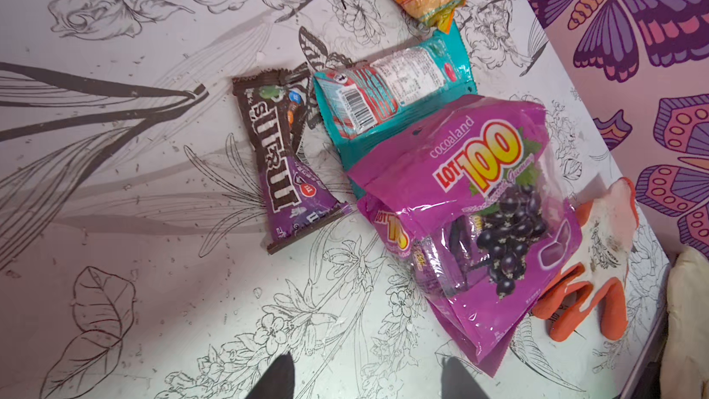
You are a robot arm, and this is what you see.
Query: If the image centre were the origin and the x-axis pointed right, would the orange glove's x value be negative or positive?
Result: positive
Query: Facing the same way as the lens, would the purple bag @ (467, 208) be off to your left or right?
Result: right
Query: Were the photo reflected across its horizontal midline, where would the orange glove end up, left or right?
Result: right
